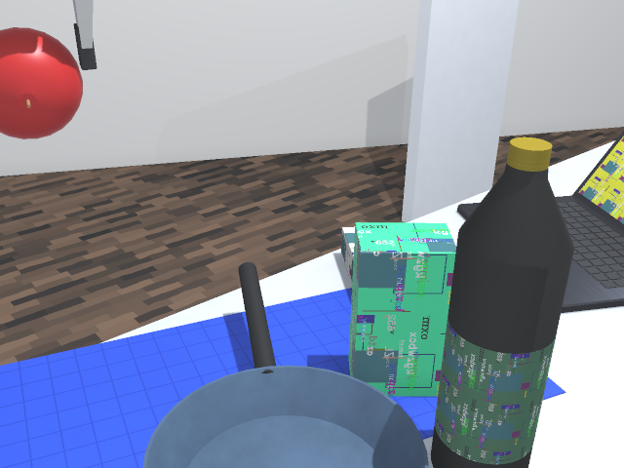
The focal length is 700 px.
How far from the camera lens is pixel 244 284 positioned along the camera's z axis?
80.1 cm

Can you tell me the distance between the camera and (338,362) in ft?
2.562

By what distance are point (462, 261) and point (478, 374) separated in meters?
0.095

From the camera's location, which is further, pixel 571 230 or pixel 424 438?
pixel 571 230

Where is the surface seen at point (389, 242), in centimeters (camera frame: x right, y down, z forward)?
(7.5, 0.8, 67.1)

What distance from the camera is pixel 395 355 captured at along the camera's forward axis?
70.5 centimetres

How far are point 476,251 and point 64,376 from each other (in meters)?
0.471

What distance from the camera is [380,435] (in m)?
0.653

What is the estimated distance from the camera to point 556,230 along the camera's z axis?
1.687ft

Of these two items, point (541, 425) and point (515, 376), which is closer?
point (515, 376)

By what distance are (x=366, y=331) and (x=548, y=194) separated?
24.9 centimetres

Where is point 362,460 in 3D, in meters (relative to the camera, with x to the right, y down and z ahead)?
(0.046, 0.209, 0.642)

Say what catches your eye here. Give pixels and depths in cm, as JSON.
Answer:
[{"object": "box", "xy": [400, 305], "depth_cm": 67.9}, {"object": "bottle", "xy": [502, 318], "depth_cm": 53.0}]

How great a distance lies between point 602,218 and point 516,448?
629 millimetres

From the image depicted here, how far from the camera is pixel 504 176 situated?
522mm

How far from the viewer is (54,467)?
63.3 centimetres

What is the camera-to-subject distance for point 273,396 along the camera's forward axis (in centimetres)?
69.5

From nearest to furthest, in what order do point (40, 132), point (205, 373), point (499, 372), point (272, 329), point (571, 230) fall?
point (40, 132), point (499, 372), point (205, 373), point (272, 329), point (571, 230)
